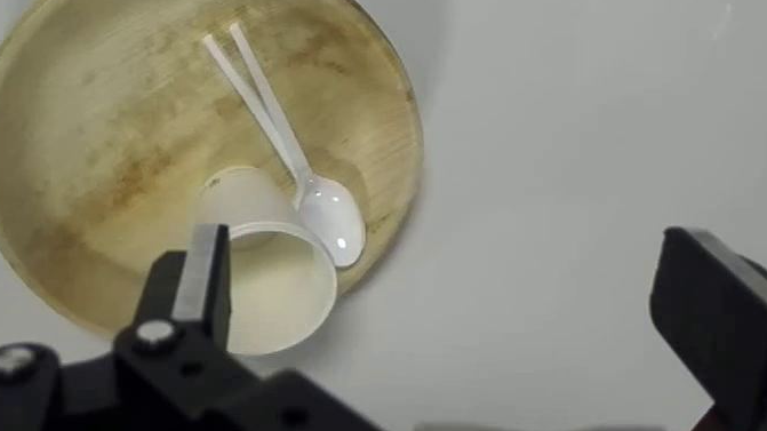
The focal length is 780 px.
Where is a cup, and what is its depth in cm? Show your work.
Position in the image: (282, 271)
Opposite edges: (246, 167), (291, 345)
Size in the image = √((291 − 246)² + (345 − 167)²) = 184 px
Real size ≈ 10.7 cm
Depth = focal length × real size ÷ size in the image = 780 × 10.7 ÷ 184 = 45.4 cm
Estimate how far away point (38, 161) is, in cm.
44.3
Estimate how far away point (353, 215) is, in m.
0.472
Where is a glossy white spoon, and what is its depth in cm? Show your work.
Position in the image: (328, 212)
Opposite edges: (219, 46), (359, 256)
Size in the image = √((359 − 219)² + (256 − 46)²) = 252 px
Real size ≈ 15.2 cm
Depth = focal length × real size ÷ size in the image = 780 × 15.2 ÷ 252 = 47.0 cm
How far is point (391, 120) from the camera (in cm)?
45.2
